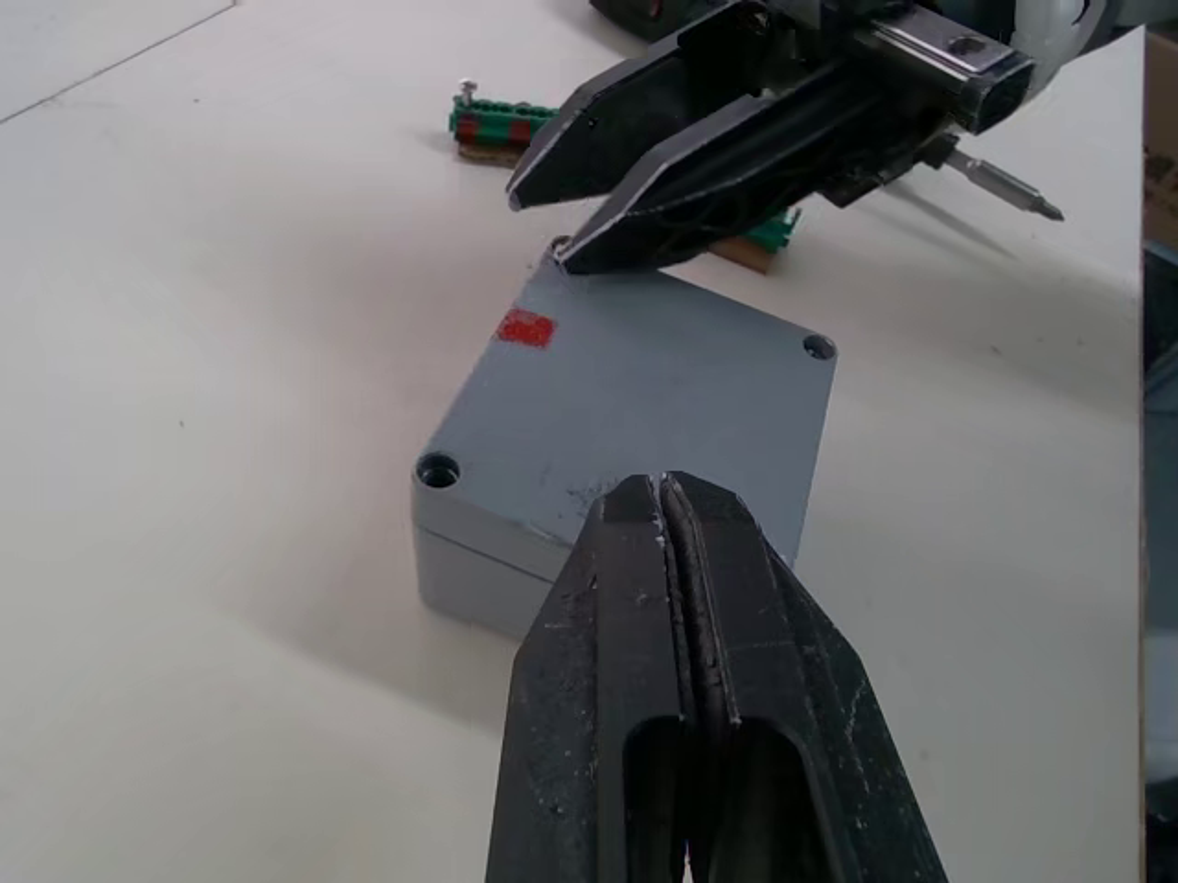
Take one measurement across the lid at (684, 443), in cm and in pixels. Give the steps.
Physical size ≈ 7.1 cm
Edge pixels: (458, 395), (813, 471)
Size in the image = √((813 - 458)² + (471 - 395)²) = 363 px
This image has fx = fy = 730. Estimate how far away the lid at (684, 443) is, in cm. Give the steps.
Distance from the camera = focal length · physical size / size in the image = 730 · 7.1 / 363 = 14.3 cm
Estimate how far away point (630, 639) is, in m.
0.062
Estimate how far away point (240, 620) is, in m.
0.164
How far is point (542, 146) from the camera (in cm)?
16.6
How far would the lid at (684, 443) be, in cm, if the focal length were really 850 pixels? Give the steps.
Distance from the camera = focal length · physical size / size in the image = 850 · 7.1 / 363 = 16.6 cm
